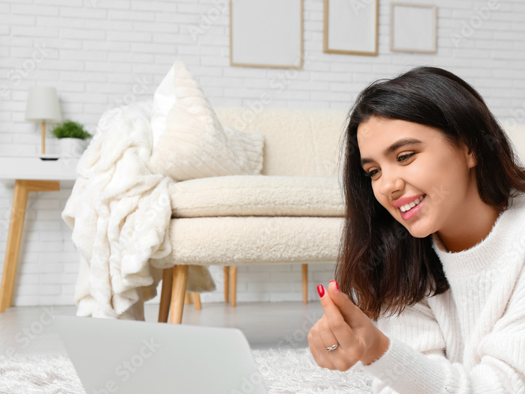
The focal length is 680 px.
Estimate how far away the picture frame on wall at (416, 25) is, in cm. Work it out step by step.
Edges: (413, 4), (413, 52)
True span ~ 30.4 cm
Span in pixels = 52 - 4 = 48 px
Depth = focal length * true span / span in pixels = 680 * 30.4 / 48 = 430.7 cm
